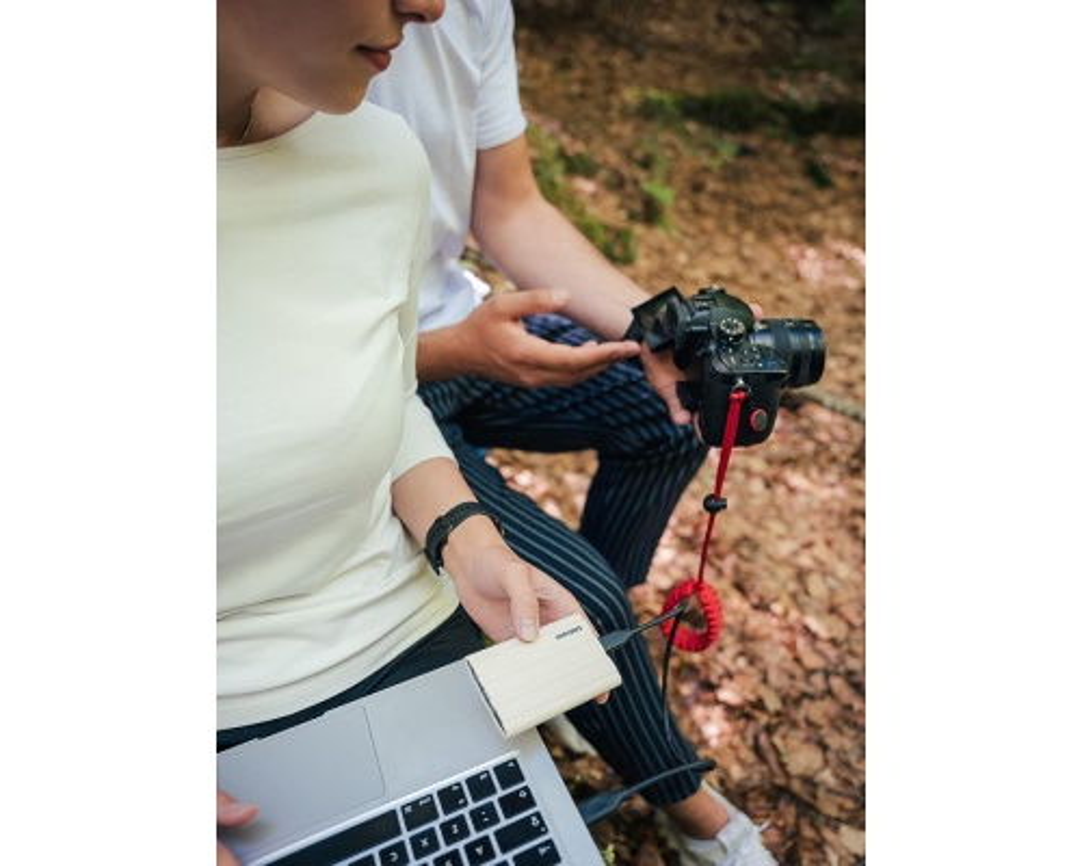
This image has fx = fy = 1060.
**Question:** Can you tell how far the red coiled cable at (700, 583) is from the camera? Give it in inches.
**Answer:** 37.4in

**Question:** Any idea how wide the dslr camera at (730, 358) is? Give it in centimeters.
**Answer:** 12.1cm

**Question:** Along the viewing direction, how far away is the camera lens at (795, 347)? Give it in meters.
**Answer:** 0.976m

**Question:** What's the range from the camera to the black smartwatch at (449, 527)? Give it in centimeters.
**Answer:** 90.6cm

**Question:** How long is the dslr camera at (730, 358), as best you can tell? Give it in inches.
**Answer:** 6.9in

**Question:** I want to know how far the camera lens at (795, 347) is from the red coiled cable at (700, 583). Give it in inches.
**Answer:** 9.2in

